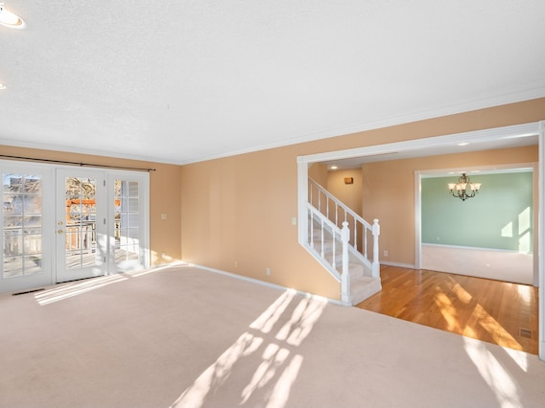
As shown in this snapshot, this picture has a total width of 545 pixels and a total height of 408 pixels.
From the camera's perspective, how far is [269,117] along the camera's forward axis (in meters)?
3.34

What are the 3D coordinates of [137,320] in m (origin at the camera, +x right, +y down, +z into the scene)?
(-1.64, 1.42, 3.31)

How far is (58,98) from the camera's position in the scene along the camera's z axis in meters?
2.62

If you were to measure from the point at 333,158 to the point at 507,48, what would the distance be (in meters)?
2.27

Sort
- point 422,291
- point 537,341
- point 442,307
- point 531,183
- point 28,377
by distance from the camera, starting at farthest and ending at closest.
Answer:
point 531,183
point 422,291
point 442,307
point 537,341
point 28,377

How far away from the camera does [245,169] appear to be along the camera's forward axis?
202 inches

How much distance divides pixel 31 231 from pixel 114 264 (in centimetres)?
149

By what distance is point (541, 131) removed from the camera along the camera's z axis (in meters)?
2.54

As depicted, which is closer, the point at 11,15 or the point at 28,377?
the point at 11,15

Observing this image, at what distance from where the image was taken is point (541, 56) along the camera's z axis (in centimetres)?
202

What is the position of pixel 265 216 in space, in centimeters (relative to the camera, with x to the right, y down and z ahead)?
(-13, 23, 482)

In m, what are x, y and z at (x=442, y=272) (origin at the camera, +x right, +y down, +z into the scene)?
(3.52, 1.42, 5.73)

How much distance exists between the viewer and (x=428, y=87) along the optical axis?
2545 millimetres

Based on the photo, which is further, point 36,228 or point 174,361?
point 36,228

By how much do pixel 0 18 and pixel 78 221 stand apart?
14.2ft

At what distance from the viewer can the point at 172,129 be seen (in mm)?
3789

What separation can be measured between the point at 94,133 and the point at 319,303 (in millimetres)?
4067

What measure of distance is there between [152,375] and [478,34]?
3.40m

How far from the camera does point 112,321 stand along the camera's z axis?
10.7 ft

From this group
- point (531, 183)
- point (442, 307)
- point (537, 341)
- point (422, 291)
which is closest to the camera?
point (537, 341)

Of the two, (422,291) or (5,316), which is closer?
(5,316)

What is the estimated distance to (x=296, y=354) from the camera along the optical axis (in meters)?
2.56

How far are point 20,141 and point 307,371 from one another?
5.36 metres
